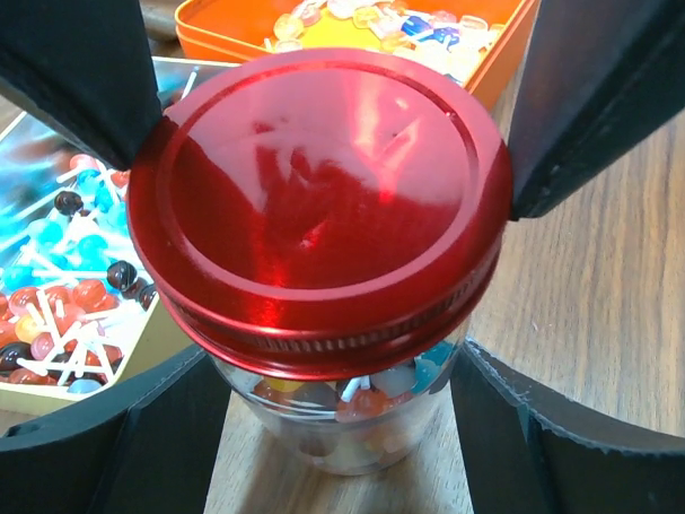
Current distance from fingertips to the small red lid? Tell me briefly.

83 millimeters.

